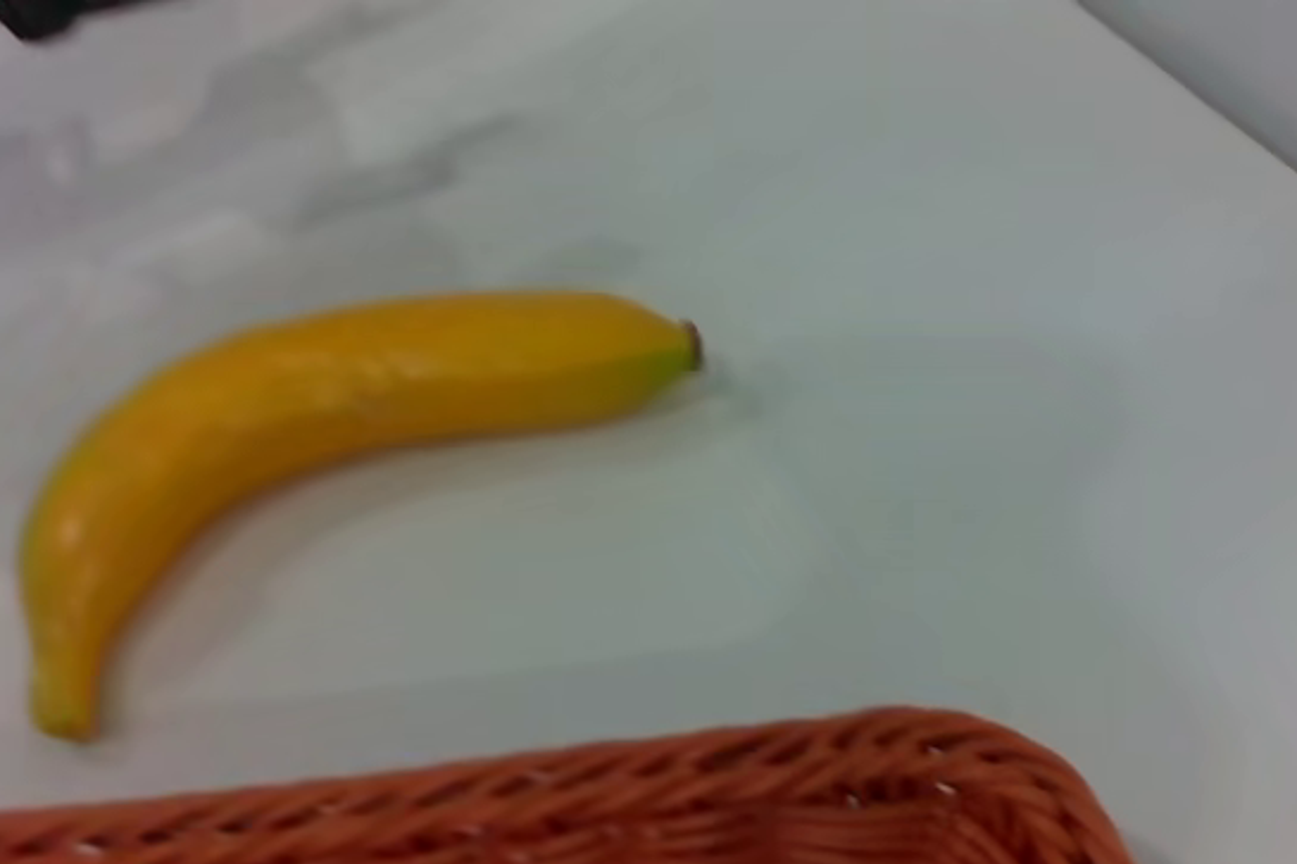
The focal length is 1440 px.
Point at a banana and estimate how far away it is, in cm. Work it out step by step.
Position in the image: (327, 393)
Endpoints: (27, 613), (566, 290)
Size in the image = √((566 − 27)² + (613 − 290)²) = 628 px
Actual size ≈ 15.3 cm
Distance from the camera = focal length × actual size / size in the image = 1440 × 15.3 / 628 = 35.1 cm
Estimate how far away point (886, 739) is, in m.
0.253
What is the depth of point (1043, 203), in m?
0.425
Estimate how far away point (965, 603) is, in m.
0.362
